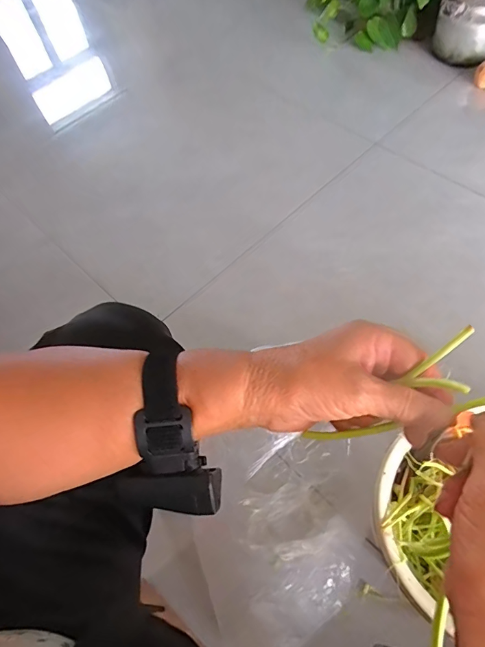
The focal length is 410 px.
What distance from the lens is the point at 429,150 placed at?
1150 millimetres

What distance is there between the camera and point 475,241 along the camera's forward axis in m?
0.922

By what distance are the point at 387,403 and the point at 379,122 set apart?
148.2cm

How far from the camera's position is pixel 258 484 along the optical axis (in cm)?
71.6

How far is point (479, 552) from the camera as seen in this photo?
0.191 meters

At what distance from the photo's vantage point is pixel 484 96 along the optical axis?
50.11 inches

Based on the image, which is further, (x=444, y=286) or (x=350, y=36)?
(x=350, y=36)

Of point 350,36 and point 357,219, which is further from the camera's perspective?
point 350,36

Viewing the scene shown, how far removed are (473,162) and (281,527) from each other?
1.069 m

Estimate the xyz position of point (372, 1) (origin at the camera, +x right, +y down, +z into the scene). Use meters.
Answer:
(0.400, -0.974, 1.323)

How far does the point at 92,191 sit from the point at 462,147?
1.104 metres

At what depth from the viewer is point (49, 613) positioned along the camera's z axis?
27.2 centimetres

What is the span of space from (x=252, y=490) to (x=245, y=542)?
0.088 m

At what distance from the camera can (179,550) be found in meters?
0.620

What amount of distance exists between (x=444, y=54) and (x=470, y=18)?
102 millimetres

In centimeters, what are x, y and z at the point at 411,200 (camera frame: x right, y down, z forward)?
(40.3, -28.8, 99.4)

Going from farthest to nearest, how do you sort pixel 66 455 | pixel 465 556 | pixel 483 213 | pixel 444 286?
pixel 483 213, pixel 444 286, pixel 66 455, pixel 465 556

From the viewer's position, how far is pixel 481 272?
0.886m

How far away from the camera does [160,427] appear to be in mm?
254

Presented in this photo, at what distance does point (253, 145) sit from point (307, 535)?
1.284 m

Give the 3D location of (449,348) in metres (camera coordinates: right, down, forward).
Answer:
(0.130, 0.017, 0.254)

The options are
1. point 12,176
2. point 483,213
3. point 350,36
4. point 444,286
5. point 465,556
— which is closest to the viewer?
point 465,556

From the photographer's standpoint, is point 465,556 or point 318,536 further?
point 318,536
